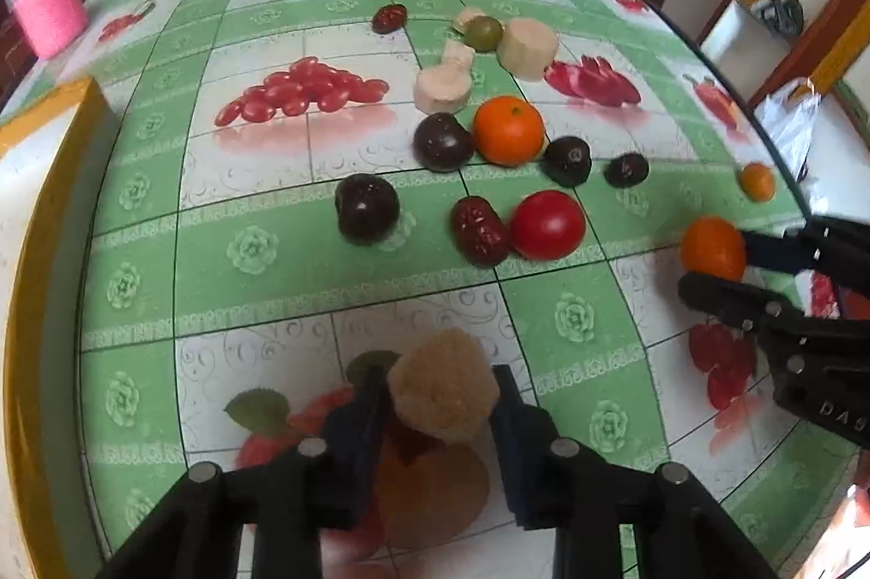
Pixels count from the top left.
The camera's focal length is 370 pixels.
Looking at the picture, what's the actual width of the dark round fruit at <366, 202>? 2.4 centimeters
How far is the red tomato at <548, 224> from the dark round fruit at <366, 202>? 6.9 centimeters
